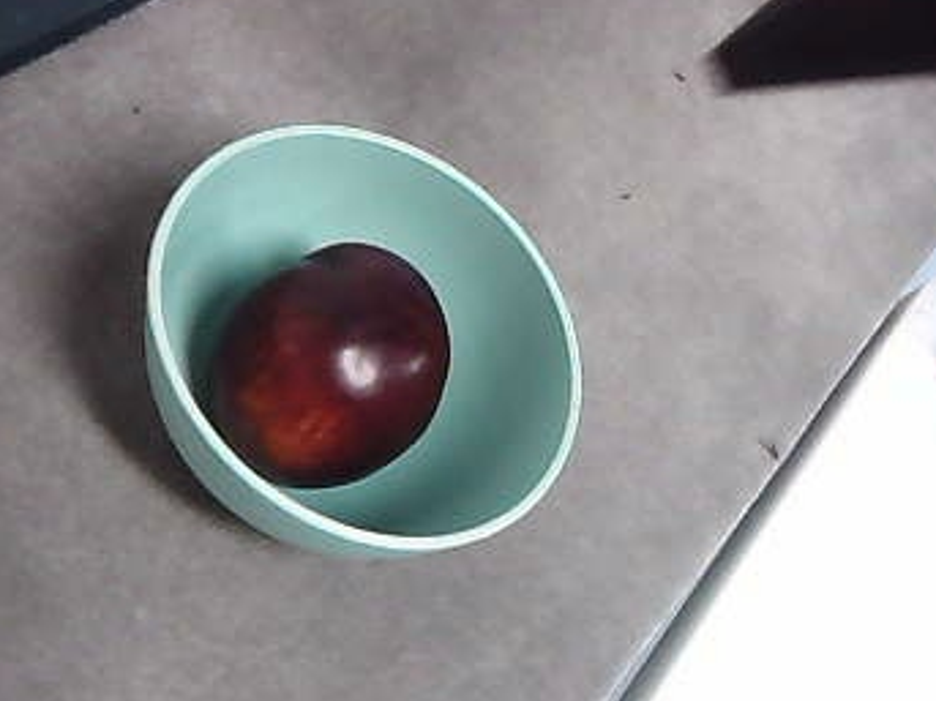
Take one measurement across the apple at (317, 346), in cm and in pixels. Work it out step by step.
Actual span ≈ 5.6 cm
Edges: (275, 279), (389, 462)
Span in the image = √((389 - 275)² + (462 - 279)²) = 216 px
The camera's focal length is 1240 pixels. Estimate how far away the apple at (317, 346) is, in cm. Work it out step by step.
Distance from the camera = focal length · actual span / span in the image = 1240 · 5.6 / 216 = 32.1 cm
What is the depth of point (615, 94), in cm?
47.3
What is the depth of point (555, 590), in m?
0.380
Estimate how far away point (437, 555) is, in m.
0.367
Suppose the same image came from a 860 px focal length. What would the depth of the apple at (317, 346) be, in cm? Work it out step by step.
Distance from the camera = focal length · actual span / span in the image = 860 · 5.6 / 216 = 22.3 cm
